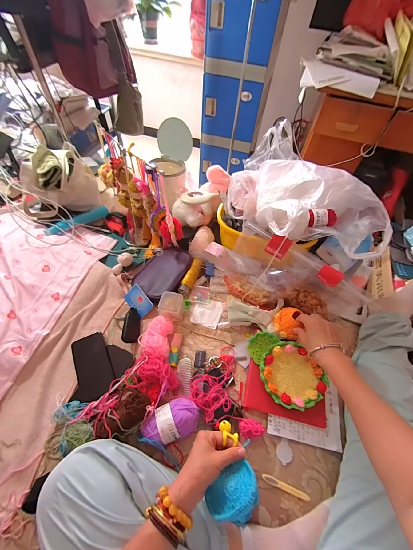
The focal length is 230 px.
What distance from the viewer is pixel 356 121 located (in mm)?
1111

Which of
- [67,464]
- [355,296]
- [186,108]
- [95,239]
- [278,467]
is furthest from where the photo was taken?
[186,108]

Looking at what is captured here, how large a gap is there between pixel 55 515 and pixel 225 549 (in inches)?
10.29

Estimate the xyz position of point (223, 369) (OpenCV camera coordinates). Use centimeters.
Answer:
(3.9, 22.8, 53.7)

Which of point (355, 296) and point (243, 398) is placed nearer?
point (243, 398)

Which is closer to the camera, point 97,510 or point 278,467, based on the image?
point 97,510

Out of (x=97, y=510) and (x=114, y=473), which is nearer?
(x=97, y=510)

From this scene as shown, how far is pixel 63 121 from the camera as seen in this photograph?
3.364 ft

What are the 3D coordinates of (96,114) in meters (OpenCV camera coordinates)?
(-0.524, -0.758, 1.143)

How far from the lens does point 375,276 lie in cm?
121.7

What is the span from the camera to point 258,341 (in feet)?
1.85

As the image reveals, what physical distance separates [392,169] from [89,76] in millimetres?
1535

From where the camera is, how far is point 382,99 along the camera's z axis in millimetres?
1026

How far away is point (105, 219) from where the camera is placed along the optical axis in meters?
0.83

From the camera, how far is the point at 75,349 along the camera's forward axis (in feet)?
1.81

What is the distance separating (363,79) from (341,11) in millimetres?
625

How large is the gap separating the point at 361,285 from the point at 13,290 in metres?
0.98

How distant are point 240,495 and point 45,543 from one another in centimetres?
27.1

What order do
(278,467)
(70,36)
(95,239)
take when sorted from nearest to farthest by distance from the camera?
1. (278,467)
2. (95,239)
3. (70,36)

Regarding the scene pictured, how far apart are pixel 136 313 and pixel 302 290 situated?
456 millimetres

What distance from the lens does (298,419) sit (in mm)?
476

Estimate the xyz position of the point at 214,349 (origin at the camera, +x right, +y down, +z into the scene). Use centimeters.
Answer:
(1.9, 19.1, 57.3)

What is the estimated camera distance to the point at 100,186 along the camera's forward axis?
3.035 feet
